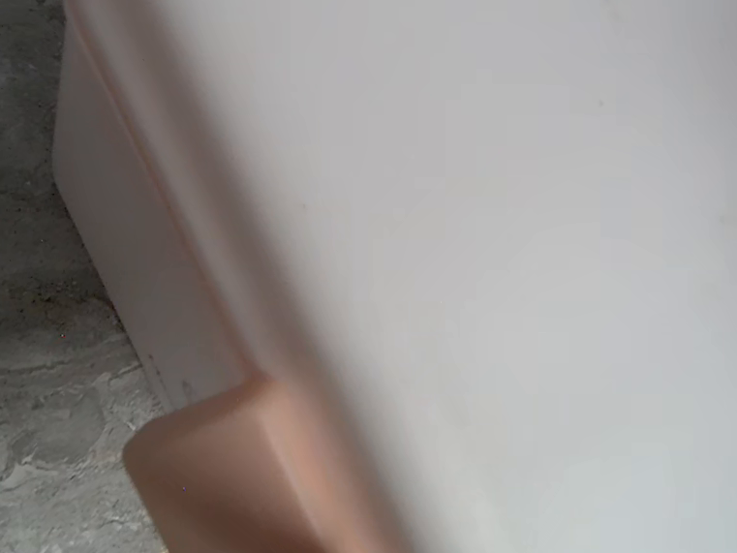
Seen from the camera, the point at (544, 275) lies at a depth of 11.0 centimeters.
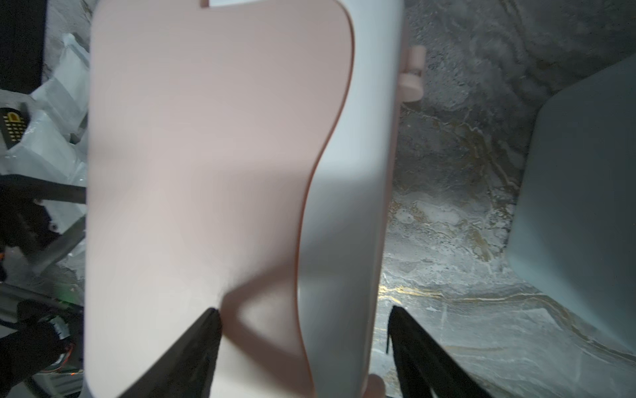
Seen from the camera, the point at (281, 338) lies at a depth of 8.7 centimeters.
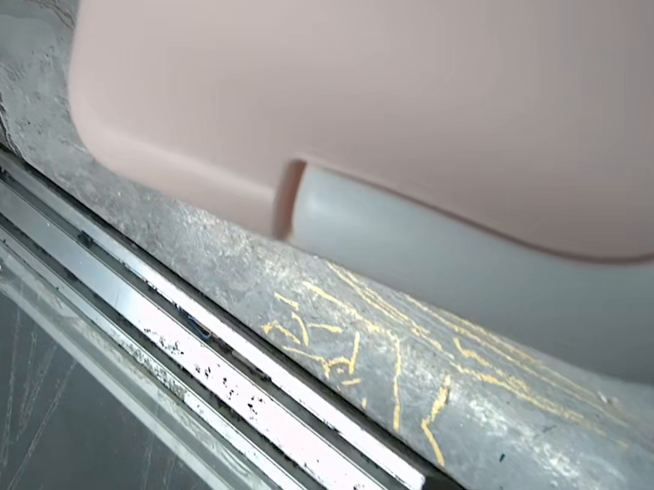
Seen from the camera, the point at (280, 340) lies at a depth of 28.1 centimeters.
